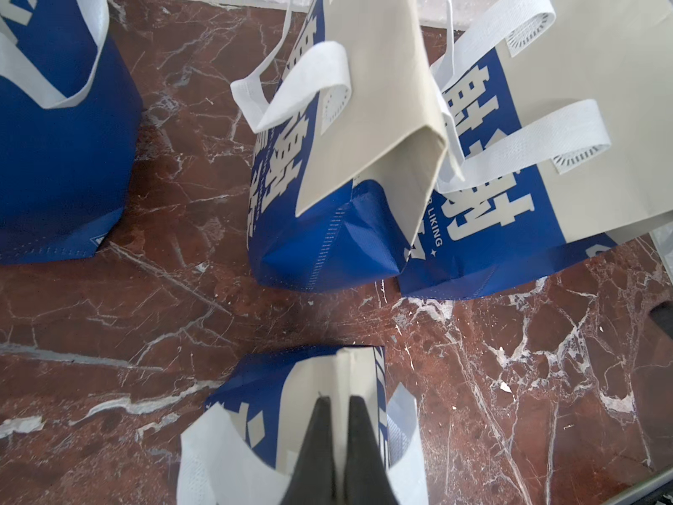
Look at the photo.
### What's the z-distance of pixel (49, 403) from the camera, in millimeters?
Around 250 millimeters.

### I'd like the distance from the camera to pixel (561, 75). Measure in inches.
Somewhere near 7.0 inches.

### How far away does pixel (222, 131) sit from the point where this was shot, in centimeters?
It's about 35.3 centimeters away.

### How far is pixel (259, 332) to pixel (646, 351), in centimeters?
approx 57.7 centimeters

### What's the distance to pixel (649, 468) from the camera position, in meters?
It's about 0.374 meters away.

